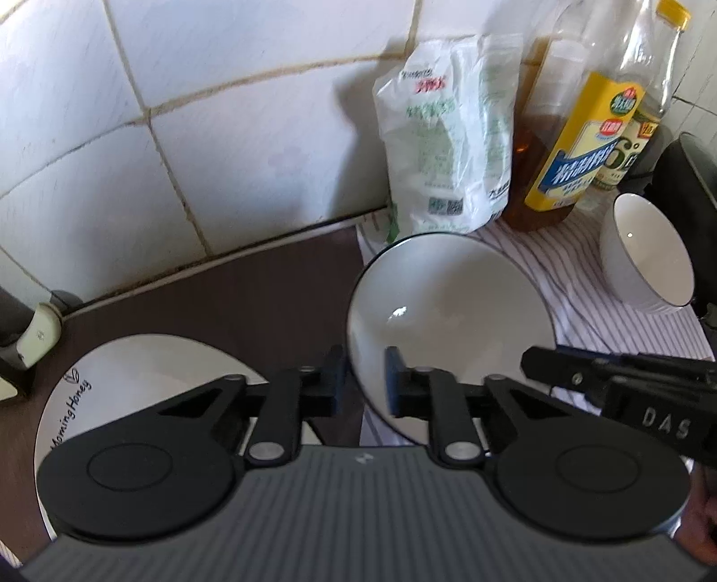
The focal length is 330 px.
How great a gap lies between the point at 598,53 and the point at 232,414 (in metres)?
0.280

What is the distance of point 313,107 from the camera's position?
17.5cm

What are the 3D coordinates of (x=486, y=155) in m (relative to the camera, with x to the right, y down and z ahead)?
(0.085, -0.085, 0.207)

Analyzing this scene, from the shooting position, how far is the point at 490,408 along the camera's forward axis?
80 mm

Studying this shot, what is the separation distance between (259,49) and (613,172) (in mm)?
301

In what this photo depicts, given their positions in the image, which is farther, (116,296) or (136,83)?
(116,296)

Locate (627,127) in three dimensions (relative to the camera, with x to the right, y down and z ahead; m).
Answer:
(0.220, -0.126, 0.191)

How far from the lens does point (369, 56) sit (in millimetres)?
157

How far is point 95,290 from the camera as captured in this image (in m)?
0.208

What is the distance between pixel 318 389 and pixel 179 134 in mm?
151

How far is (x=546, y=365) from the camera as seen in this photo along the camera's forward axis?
0.137 meters

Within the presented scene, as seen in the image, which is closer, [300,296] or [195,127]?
[195,127]

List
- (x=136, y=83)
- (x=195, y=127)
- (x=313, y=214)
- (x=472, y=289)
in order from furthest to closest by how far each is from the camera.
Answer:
(x=313, y=214)
(x=472, y=289)
(x=195, y=127)
(x=136, y=83)

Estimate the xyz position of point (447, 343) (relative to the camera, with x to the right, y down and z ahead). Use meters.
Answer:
(0.051, 0.038, 0.195)

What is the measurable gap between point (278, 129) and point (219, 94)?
0.045 m

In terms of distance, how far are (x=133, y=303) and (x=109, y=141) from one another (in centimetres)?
13.1

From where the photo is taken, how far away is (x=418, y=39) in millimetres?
156

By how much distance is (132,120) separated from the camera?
0.421ft

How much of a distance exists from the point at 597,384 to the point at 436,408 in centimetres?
9.1

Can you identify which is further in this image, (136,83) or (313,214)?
(313,214)

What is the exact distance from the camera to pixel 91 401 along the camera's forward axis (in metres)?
0.144

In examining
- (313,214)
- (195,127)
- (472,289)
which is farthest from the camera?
(313,214)

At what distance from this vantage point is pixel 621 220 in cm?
23.6
